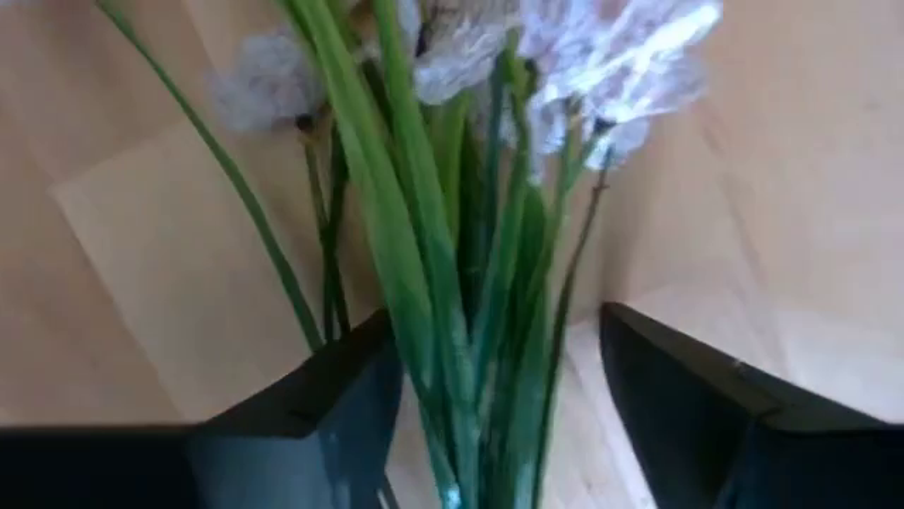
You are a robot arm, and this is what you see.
Check the distance from my fingertips to the green stems seen at [466, 325]. Use centimeters. Round it. Tell me briefly.

The distance from the fingertips to the green stems seen at [466, 325] is 2 cm.

